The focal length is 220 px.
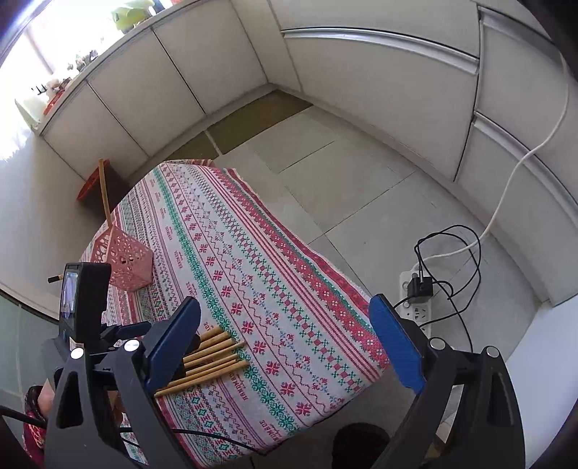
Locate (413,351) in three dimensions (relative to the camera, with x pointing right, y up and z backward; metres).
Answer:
(0.048, -0.042, -0.065)

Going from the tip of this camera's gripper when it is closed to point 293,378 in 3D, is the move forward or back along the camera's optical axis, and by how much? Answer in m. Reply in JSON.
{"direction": "forward", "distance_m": 0.067}

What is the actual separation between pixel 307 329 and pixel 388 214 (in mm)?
432

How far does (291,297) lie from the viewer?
24.0cm

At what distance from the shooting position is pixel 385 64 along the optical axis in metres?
0.361

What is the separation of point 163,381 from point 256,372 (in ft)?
0.572

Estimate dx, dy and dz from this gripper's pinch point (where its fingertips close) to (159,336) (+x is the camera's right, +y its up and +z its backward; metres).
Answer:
(-0.052, -0.003, 0.056)

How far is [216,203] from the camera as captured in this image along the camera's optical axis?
0.359 m

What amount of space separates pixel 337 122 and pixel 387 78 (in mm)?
406

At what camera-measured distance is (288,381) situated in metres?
0.196

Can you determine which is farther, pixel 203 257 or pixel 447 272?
pixel 447 272

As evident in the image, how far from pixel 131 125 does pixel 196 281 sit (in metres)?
1.083

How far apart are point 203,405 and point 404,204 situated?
0.614 meters

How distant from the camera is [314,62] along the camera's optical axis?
0.592 meters

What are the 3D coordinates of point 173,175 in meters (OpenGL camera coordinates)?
(-0.267, 0.150, -0.468)

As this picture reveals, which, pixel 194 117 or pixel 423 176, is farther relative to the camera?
pixel 194 117

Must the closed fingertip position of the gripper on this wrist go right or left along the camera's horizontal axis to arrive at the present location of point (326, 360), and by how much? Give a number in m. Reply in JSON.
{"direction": "right", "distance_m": 0.040}

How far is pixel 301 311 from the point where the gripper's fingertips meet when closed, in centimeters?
10.9

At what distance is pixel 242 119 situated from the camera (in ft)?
3.385

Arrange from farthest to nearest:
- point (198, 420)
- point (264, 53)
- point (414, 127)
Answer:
point (264, 53) → point (414, 127) → point (198, 420)

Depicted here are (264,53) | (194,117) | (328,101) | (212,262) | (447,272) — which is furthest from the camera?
(194,117)

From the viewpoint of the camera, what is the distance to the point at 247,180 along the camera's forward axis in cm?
76.4

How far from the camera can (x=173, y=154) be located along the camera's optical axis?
109.8 cm

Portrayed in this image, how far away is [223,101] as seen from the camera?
102.8 centimetres

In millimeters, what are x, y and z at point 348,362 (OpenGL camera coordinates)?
(62, -121, -187)

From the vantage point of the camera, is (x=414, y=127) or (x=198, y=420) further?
(x=414, y=127)

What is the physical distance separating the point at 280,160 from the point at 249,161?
138 mm
